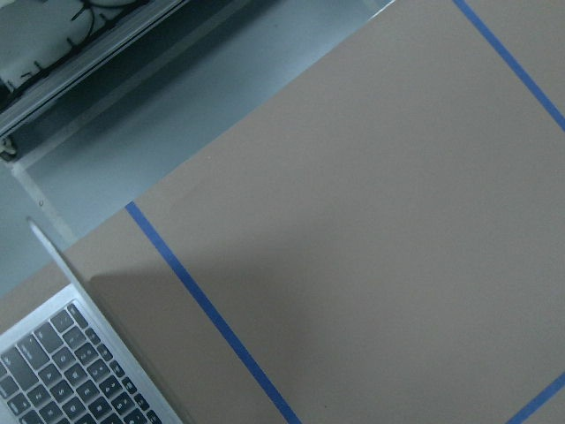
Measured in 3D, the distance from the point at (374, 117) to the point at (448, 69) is 9 cm.
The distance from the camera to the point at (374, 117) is 41 cm.
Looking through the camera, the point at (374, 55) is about 42 cm away.
